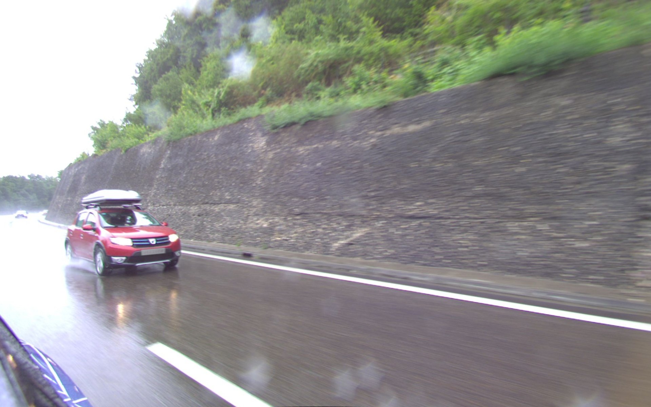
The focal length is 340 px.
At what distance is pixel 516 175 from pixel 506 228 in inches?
42.0

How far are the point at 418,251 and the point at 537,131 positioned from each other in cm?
328

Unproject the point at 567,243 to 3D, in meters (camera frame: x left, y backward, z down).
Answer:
(-4.24, -5.81, 0.69)

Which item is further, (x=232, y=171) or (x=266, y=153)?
(x=232, y=171)

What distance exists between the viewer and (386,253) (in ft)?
26.5

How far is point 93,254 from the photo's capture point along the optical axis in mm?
8580

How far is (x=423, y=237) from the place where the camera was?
7.54 m

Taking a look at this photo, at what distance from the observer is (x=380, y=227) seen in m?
8.38

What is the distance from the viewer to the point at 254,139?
1331 centimetres

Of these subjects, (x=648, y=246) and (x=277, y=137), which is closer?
(x=648, y=246)

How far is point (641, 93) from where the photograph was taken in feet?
18.7

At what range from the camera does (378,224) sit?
835 centimetres

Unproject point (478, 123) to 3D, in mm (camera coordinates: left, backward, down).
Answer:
(-3491, -7446, -1683)

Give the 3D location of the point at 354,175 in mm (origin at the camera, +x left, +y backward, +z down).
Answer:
(-952, -9339, -708)

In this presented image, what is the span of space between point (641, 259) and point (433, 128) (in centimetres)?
451

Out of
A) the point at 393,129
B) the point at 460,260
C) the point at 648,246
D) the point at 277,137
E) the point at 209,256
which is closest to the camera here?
the point at 648,246

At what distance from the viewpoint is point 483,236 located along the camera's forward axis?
6749mm

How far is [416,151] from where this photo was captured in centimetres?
822

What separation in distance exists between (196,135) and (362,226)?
11.8 meters

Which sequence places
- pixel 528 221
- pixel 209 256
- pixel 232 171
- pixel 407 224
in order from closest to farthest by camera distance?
pixel 528 221
pixel 407 224
pixel 209 256
pixel 232 171

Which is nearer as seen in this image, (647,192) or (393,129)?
(647,192)

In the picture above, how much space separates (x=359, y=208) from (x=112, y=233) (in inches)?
259

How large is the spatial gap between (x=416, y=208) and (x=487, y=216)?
1.57 m
